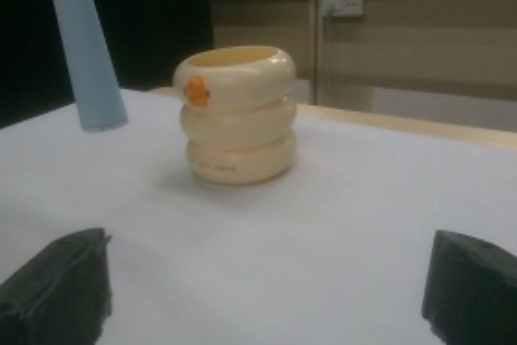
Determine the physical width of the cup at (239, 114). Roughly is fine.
10 centimetres
